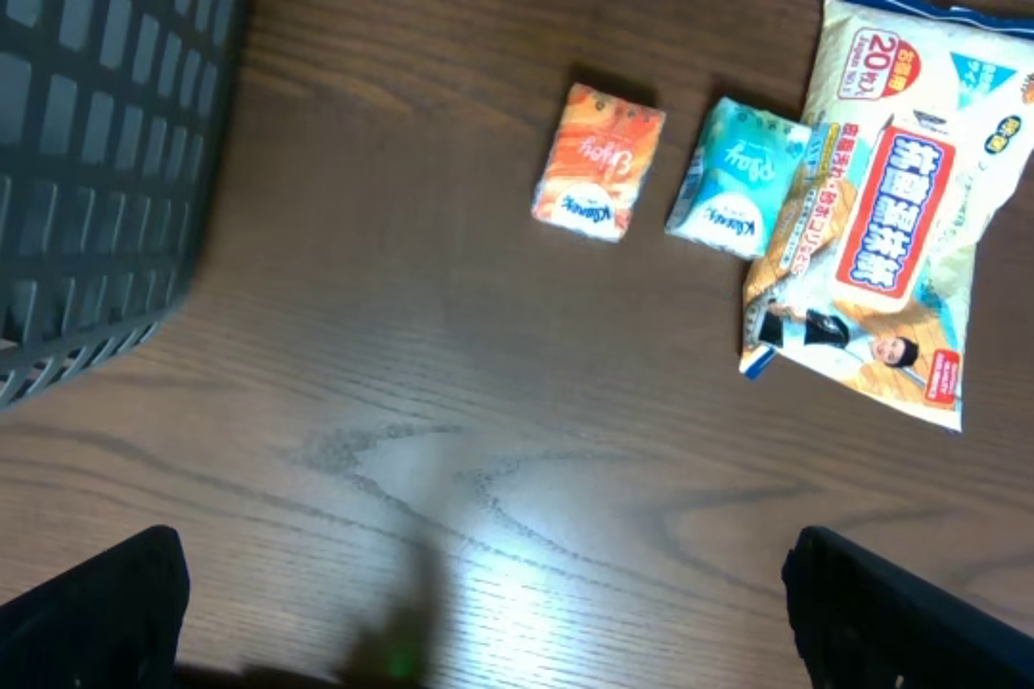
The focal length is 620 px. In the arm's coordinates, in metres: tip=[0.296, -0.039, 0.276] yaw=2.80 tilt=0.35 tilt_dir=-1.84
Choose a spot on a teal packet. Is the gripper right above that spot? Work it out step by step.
Teal packet: at (753, 144)
Spot straight below the gripper: (491, 351)
Error right in the picture ≈ 0.137 m
Error up in the picture ≈ 0.116 m
Picture right, in the arm's axes = (cos(yaw), sin(yaw)) = (cos(2.80), sin(2.80)) = (-0.942, 0.335)
Picture up, in the arm's axes = (-sin(yaw), cos(yaw)) = (-0.335, -0.942)
Move = error right × picture right + error up × picture up = 0.137 × (-0.942, 0.335) + 0.116 × (-0.335, -0.942) = (-0.168, -0.063) m
Goal = tip + move = (0.296, -0.039) + (-0.168, -0.063) = (0.128, -0.102) m
Length of the move = √((-0.168)² + (-0.063)²) = 0.179 m
Lined up (within 0.02 m)? 0.179 ≥ 0.02, so no
